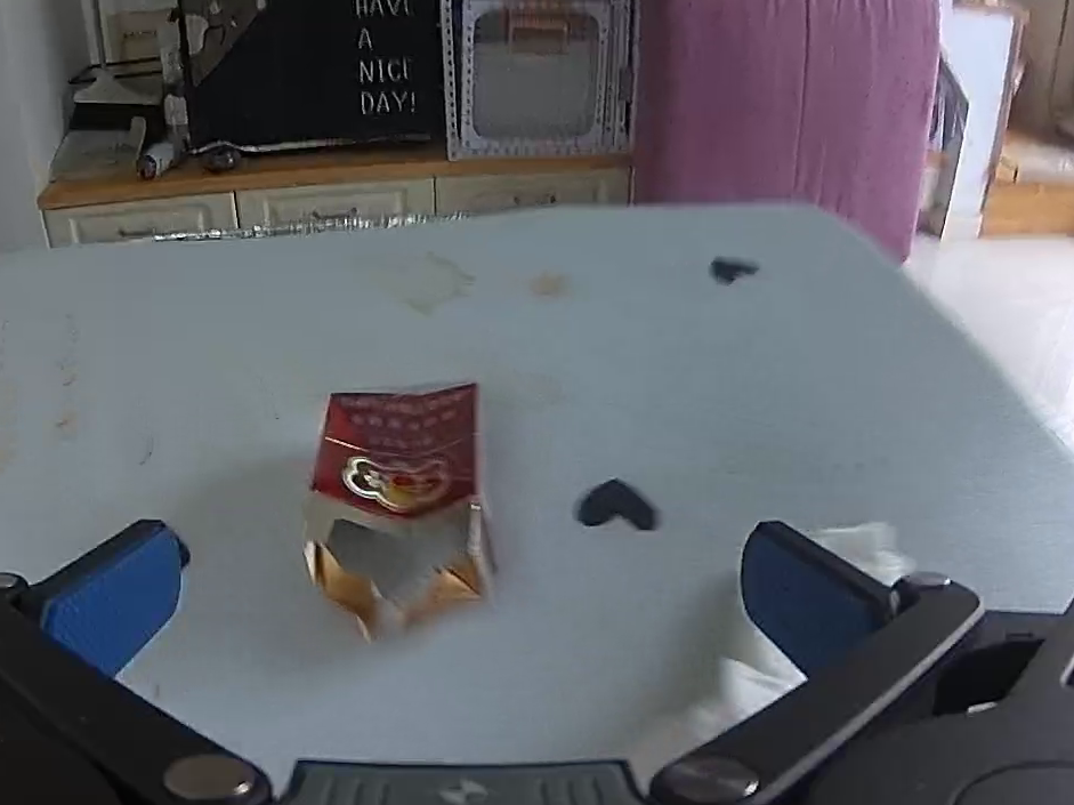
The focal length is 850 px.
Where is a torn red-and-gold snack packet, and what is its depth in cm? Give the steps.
Position in the image: (401, 509)
Edges: (305, 520), (481, 505)
Size in pixels = sqrt((481 - 305)^2 + (520 - 505)^2) = 177 px
Real size ≈ 5.1 cm
Depth = focal length * real size / size in pixels = 850 * 5.1 / 177 = 24.5 cm
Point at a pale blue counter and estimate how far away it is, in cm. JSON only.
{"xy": [863, 412], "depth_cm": 30.7}
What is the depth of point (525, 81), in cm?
189.1
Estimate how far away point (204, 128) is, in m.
1.99
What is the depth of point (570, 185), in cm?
202.6
